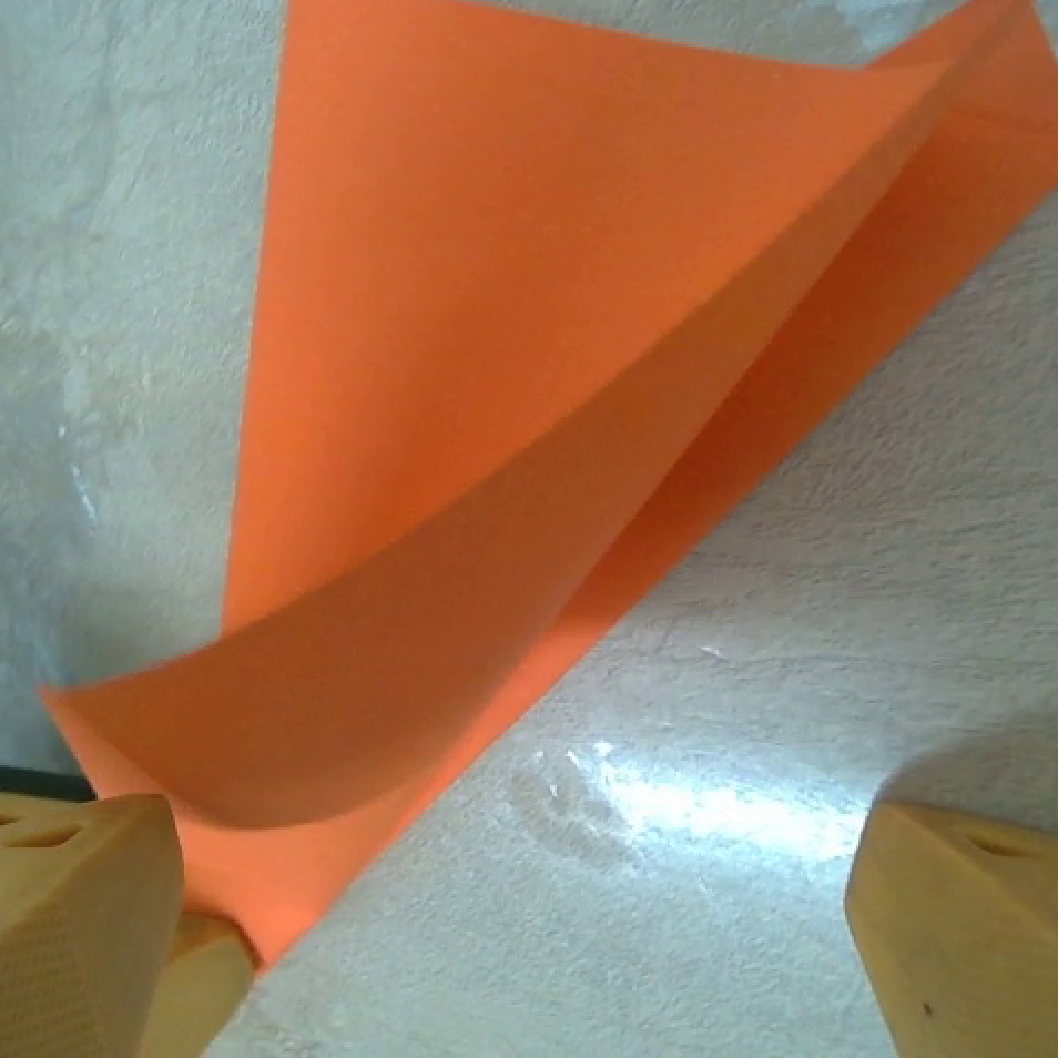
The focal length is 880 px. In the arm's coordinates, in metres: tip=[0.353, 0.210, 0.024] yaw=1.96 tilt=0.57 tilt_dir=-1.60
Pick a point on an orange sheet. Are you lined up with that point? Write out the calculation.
Orange sheet: at (580, 265)
Where the gripper would land: (594, 766)
Gap right in the picture ≈ 0.000 m
Gap up in the picture ≈ 0.060 m
Picture right, in the arm's axes = (cos(yaw), sin(yaw)) = (cos(1.96), sin(1.96)) = (-0.379, 0.925)
Picture up, in the arm's axes = (-sin(yaw), cos(yaw)) = (-0.925, -0.379)
Move = gap right × picture right + gap up × picture up = 0.000 × (-0.379, 0.925) + 0.060 × (-0.925, -0.379) = (-0.056, -0.023) m
Goal = tip + move = (0.353, 0.210) + (-0.056, -0.023) = (0.297, 0.187) m
Distance to move = √((-0.056)² + (-0.023)²) = 0.061 m
Lined up (within 0.02 m)? 0.061 ≥ 0.02, so no
